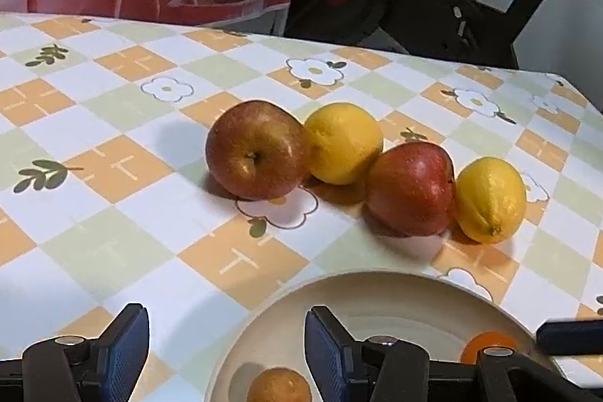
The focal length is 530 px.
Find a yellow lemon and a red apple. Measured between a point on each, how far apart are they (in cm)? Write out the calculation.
Yellow lemon: at (489, 187), depth ≈ 31.6 cm
Red apple: at (256, 145), depth ≈ 31.6 cm
Offset across the image ≈ 15.5 cm
Depth offset = 31.6 − 31.6 = 0.0 cm
Distance = √(offset across the image² + depth offset²) = √(15.5² + 0.0²) = 15.5 cm
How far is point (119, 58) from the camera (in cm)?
47.1
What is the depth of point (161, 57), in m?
0.483
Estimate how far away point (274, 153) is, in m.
0.317
